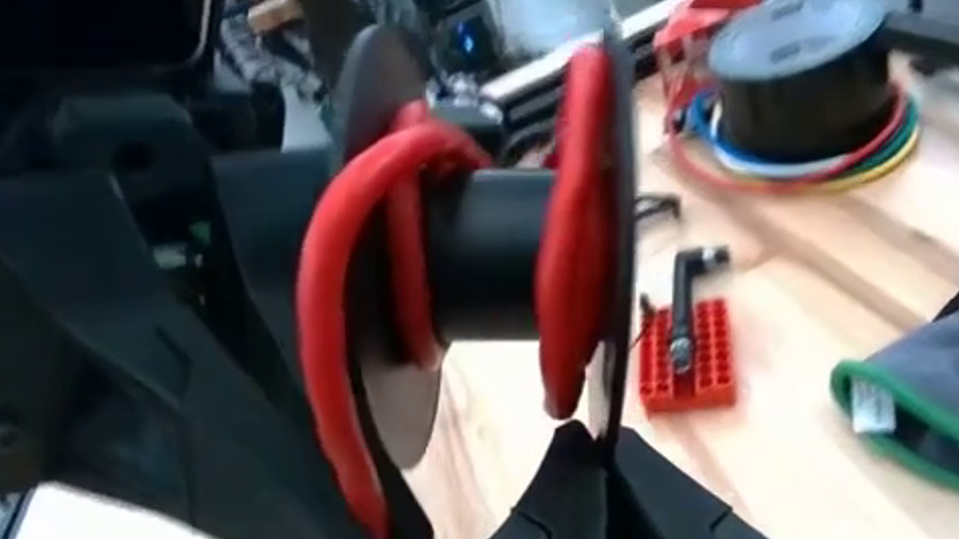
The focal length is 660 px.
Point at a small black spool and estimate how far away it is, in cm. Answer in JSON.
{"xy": [796, 51], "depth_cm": 39.8}
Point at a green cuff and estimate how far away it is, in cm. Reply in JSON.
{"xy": [850, 372], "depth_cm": 26.4}
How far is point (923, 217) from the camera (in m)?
0.360
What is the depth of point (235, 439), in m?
0.096
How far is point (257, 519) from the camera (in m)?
0.099
